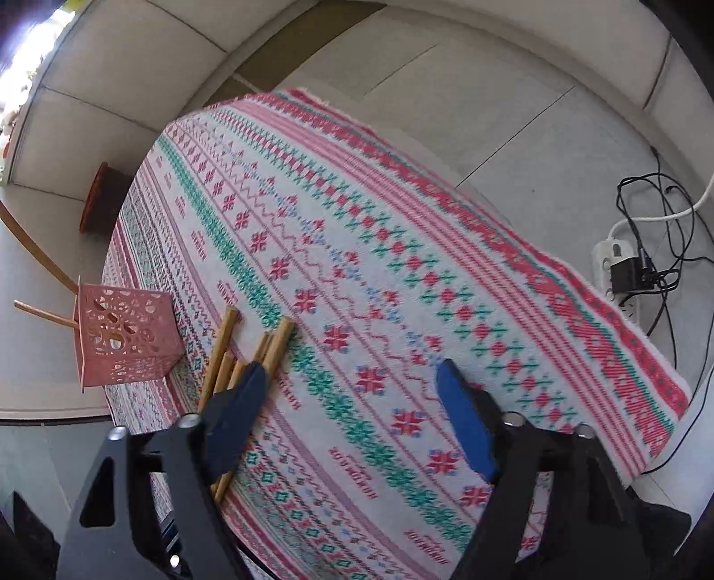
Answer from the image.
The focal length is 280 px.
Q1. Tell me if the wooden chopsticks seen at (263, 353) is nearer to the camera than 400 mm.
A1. Yes

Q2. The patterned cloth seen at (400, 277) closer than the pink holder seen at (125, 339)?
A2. Yes

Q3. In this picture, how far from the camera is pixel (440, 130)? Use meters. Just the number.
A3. 0.386

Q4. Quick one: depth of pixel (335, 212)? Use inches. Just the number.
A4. 5.8

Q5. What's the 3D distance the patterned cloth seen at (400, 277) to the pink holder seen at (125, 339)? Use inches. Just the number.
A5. 8.4

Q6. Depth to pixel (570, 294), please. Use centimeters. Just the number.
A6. 10.1

